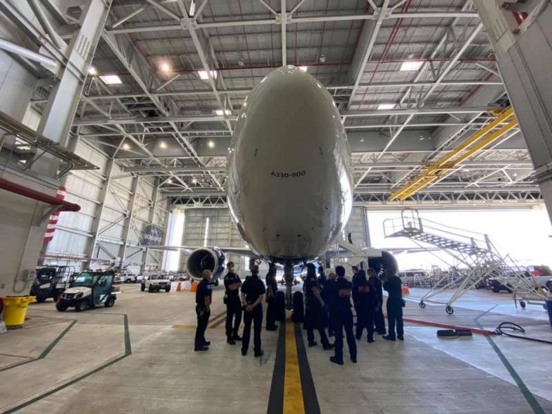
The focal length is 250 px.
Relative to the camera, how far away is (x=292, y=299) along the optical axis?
24.5 ft

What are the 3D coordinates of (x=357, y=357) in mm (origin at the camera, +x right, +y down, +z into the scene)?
(1309, 2402, 3945)

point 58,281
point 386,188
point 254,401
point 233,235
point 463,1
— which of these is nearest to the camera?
point 254,401

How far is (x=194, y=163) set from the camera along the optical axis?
2605 centimetres

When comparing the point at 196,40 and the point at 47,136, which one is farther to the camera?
the point at 196,40

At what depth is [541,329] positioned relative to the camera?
6.04 m

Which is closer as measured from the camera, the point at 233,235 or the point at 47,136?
the point at 47,136

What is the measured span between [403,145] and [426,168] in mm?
4997

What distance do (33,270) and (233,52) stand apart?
38.9ft

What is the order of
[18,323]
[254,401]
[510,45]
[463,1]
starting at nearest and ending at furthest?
[254,401] < [510,45] < [18,323] < [463,1]

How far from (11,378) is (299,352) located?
12.3ft

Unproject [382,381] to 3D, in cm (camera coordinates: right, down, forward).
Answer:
(128, 210, 296)

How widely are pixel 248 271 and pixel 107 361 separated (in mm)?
27936

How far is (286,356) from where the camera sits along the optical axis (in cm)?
386

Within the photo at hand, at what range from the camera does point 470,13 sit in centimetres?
929

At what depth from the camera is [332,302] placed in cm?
396

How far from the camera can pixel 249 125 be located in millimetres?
2951

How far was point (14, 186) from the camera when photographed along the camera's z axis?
4906 millimetres

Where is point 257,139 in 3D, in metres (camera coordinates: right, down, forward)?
(-0.22, -0.79, 2.89)

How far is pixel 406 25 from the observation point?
10727mm

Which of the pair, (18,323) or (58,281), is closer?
(18,323)

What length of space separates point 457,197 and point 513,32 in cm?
3611

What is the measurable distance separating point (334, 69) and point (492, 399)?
14.4m
